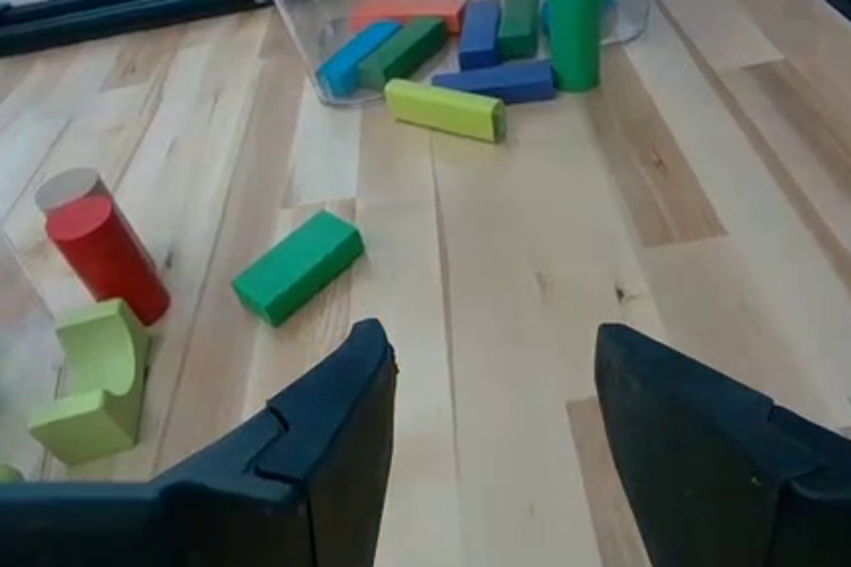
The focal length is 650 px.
**Is the gripper positioned left of the red-orange block at column 396, row 8?
Options: Yes | No**
No

**Determine if the red cylinder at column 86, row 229 sits right or left of the green block at column 317, row 251 in the picture.
Options: right | left**
left

**What horizontal direction in the frame should the green bar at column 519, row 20 be shifted so that it lines up with the gripper?
Options: left | right**
left

**To be at the red cylinder, must the green bar go farther from the camera or closer to it?
Options: closer | farther**
closer

**Looking at the frame, which way is the red cylinder from the green bar, up or down?
Options: down | up**
down

